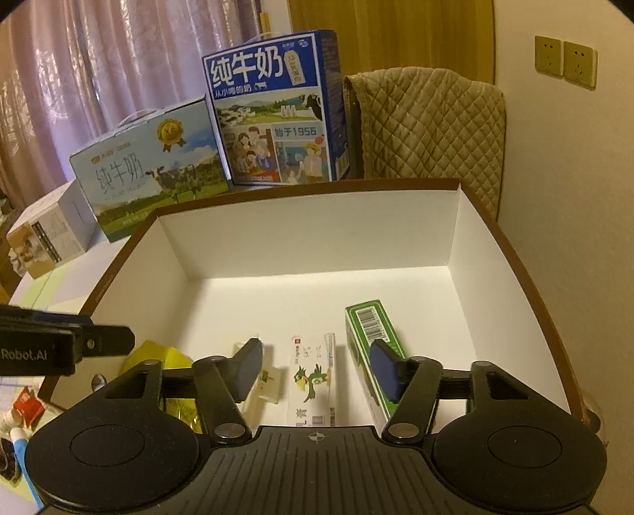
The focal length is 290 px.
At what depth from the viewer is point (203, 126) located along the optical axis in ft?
1.432

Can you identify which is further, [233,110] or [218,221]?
[233,110]

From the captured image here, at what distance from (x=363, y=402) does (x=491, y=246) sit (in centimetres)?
17.2

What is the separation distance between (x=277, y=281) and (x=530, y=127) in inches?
26.71

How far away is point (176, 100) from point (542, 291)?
163.5 cm

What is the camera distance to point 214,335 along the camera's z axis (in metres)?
0.312

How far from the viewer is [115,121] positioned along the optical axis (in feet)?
3.517

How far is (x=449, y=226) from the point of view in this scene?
0.300 metres

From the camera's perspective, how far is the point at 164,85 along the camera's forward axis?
106.6 cm

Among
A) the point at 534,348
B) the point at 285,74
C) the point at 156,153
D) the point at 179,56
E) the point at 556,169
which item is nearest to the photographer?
the point at 534,348

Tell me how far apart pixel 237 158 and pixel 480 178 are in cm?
59.0

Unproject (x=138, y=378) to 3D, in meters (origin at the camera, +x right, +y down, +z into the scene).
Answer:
(-0.054, 0.032, 0.075)

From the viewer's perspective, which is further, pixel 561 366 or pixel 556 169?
pixel 556 169

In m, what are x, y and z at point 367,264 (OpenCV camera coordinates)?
(0.061, -0.010, 0.347)

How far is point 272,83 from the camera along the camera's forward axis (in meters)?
0.409

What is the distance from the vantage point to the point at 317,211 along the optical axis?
30.1 centimetres

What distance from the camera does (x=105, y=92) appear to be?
0.949 m

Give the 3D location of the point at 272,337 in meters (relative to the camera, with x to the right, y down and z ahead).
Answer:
(-0.045, 0.067, 0.304)

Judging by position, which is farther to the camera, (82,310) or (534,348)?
(82,310)

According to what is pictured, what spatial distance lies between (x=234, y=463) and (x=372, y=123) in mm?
605

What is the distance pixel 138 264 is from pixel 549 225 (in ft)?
2.643

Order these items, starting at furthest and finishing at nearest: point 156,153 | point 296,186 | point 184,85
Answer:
point 184,85, point 156,153, point 296,186

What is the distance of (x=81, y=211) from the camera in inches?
19.57
